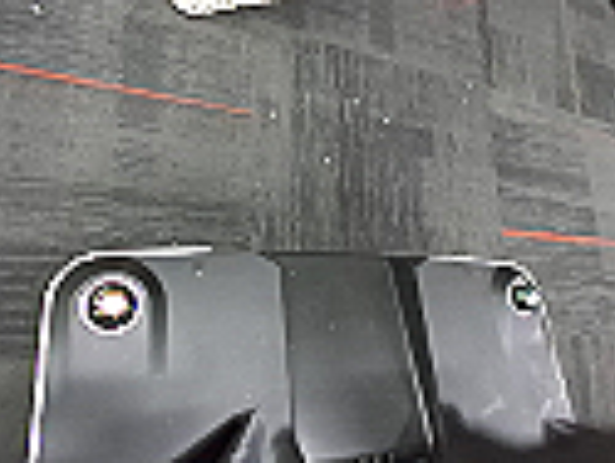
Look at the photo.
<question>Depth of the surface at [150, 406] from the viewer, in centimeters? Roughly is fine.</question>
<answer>42 cm.</answer>
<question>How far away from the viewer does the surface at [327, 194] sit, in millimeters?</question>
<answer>872 mm.</answer>
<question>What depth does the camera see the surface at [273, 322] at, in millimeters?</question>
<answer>492 mm.</answer>
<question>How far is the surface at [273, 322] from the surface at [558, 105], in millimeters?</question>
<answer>1165 mm.</answer>
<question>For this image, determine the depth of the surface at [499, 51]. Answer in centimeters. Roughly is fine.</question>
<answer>119 cm.</answer>
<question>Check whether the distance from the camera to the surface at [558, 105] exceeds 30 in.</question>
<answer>Yes.</answer>
